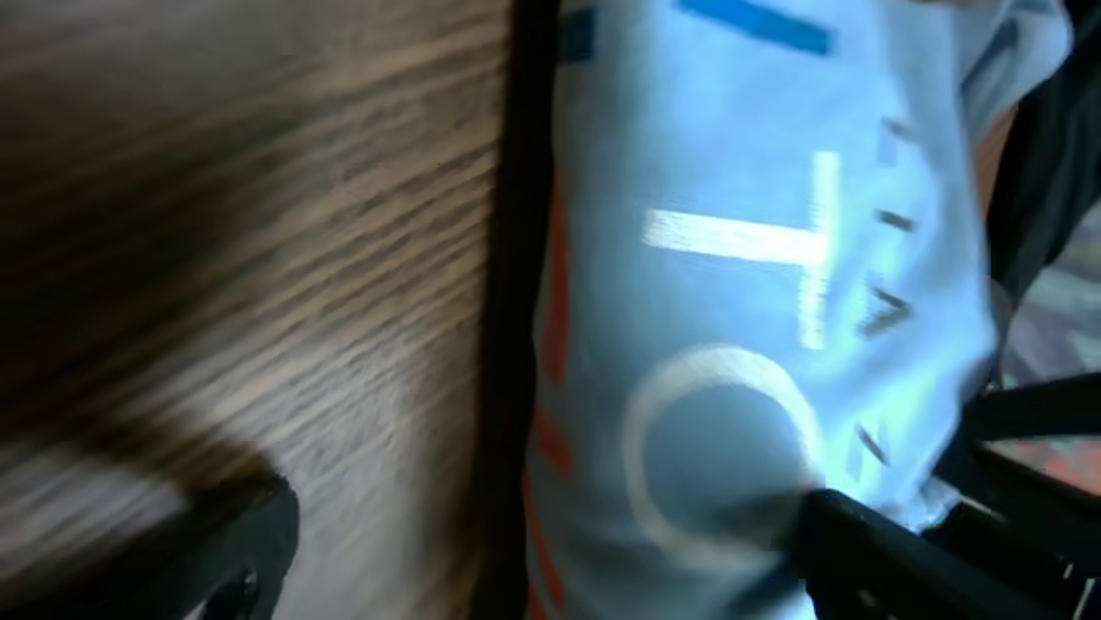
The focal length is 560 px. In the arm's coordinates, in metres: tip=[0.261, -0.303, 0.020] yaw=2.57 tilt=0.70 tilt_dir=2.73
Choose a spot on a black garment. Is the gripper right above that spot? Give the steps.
Black garment: pixel (1050, 173)
Where the gripper would land: (547, 508)
Error right in the picture ≈ 0.402 m
Error up in the picture ≈ 0.029 m
Picture right, in the arm's axes = (cos(yaw), sin(yaw)) = (cos(2.57), sin(2.57)) = (-0.841, 0.541)
Picture up, in the arm's axes = (-sin(yaw), cos(yaw)) = (-0.541, -0.841)
Move = error right * picture right + error up * picture up = 0.402 * (-0.841, 0.541) + 0.029 * (-0.541, -0.841) = (-0.354, 0.193) m
Target = tip + move = (0.261, -0.303) + (-0.354, 0.193) = (-0.093, -0.110) m
Distance to move = sqrt((-0.354)^2 + 0.193^2) = 0.403 m
Lined up (within 0.02 m)? 0.403 >= 0.02, so no
